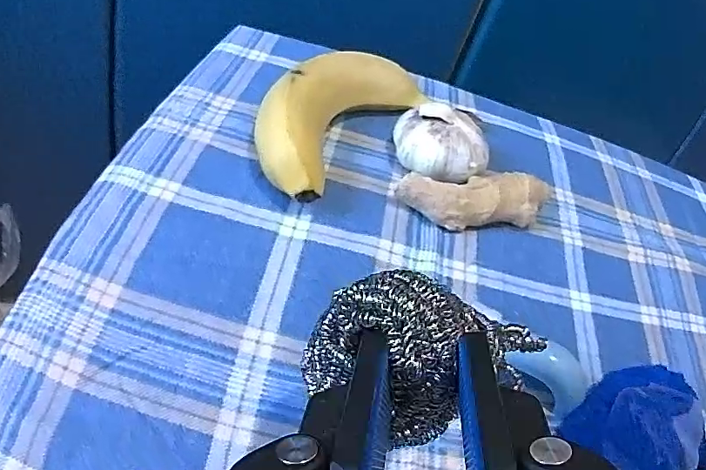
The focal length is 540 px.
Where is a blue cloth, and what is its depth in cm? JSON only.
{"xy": [634, 413], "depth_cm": 19.3}
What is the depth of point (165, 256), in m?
0.212
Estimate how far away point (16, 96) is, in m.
0.431
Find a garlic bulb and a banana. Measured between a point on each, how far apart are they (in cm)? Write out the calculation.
Garlic bulb: pixel (442, 139), depth ≈ 29.4 cm
Banana: pixel (312, 117), depth ≈ 27.6 cm
Difference across the image ≈ 7.0 cm
Depth difference = 29.4 − 27.6 = 1.8 cm
Total distance = √(difference across the image² + depth difference²) = √(7.0² + 1.8²) = 7.2 cm
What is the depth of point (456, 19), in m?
0.555
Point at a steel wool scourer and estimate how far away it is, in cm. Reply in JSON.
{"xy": [399, 318], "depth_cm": 12.8}
